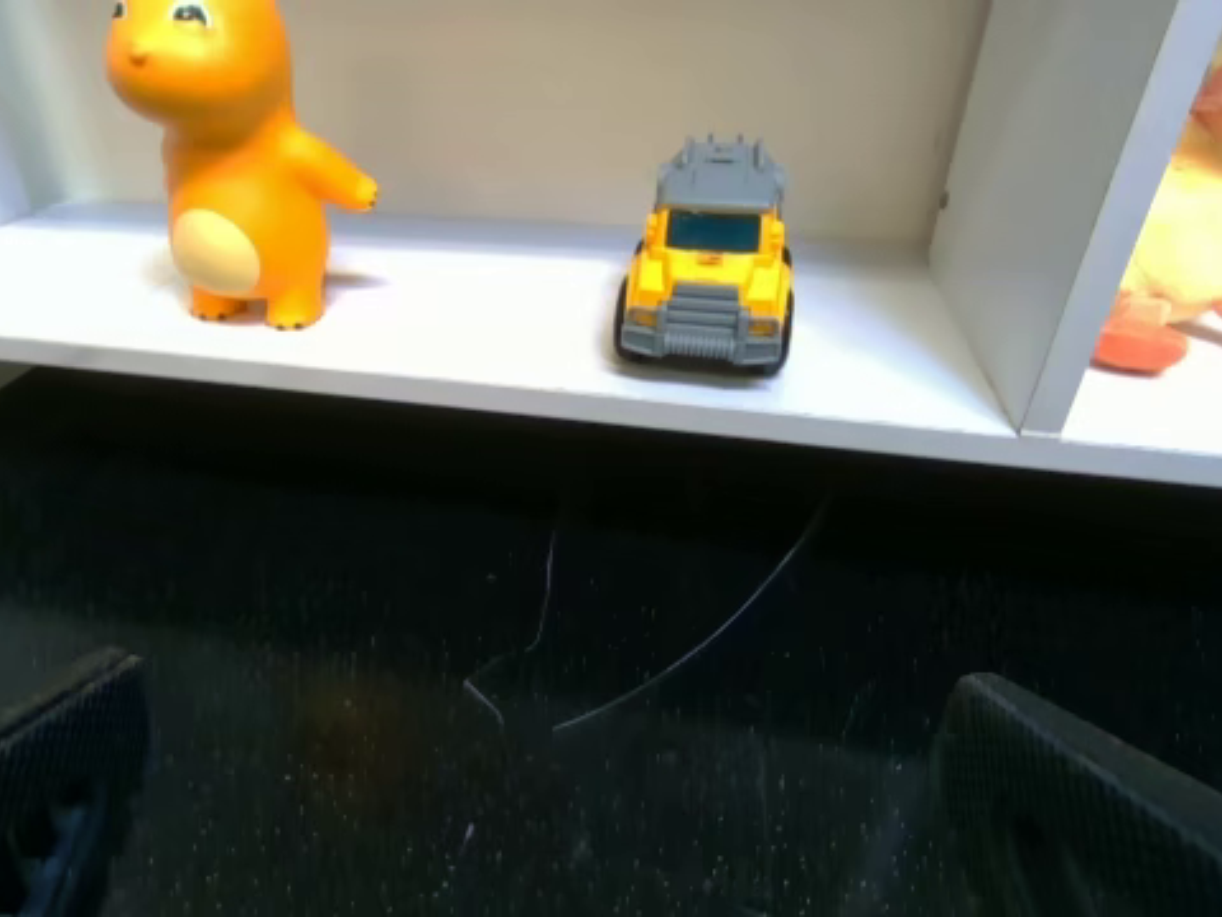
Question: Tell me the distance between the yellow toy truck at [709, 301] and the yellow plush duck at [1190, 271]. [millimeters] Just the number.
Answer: 184

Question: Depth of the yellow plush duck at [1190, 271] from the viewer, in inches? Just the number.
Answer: 12

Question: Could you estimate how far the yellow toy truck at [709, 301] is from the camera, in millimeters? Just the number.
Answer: 280

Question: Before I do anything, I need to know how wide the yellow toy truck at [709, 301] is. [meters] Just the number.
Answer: 0.05

